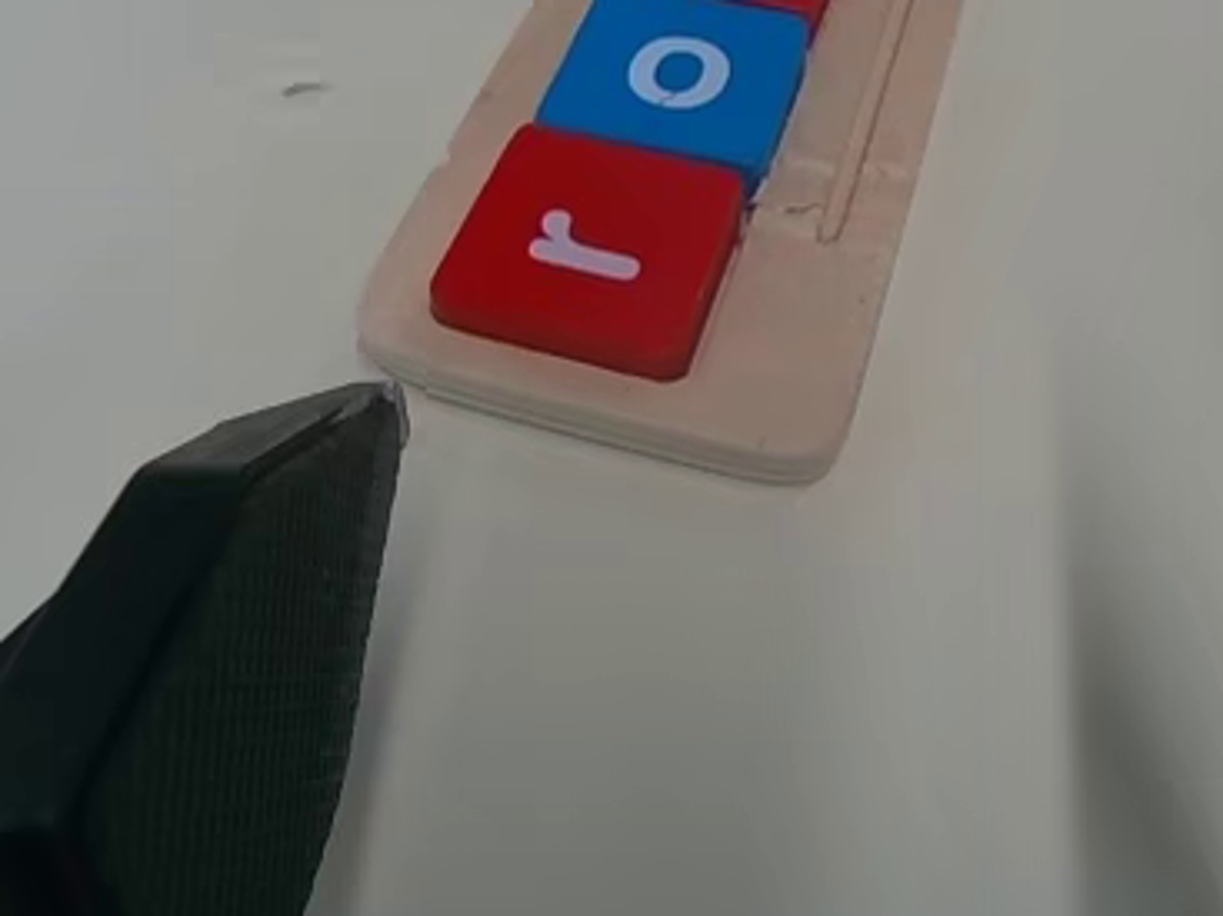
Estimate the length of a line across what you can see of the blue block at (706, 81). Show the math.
Actual span ≈ 3.2 cm
Opposite edges: (574, 41), (788, 106)
Apparent span = √((788 − 574)² + (106 − 41)²) = 224 px
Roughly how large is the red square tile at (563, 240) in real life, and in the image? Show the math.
Actual span ≈ 3.2 cm
Opposite edges: (467, 216), (718, 280)
Apparent span = √((718 − 467)² + (280 − 216)²) = 259 px
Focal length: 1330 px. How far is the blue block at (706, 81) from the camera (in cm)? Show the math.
Depth = focal length × actual span / apparent span = 1330 × 3.2 / 224 = 19.0 cm
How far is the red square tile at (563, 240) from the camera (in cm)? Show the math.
Depth = focal length × actual span / apparent span = 1330 × 3.2 / 259 = 16.4 cm
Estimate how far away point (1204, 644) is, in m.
0.15
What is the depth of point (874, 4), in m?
0.20
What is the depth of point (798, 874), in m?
0.13
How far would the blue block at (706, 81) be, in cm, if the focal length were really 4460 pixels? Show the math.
Depth = focal length × actual span / apparent span = 4460 × 3.2 / 224 = 63.7 cm
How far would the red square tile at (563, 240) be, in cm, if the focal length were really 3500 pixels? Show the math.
Depth = focal length × actual span / apparent span = 3500 × 3.2 / 259 = 43.2 cm
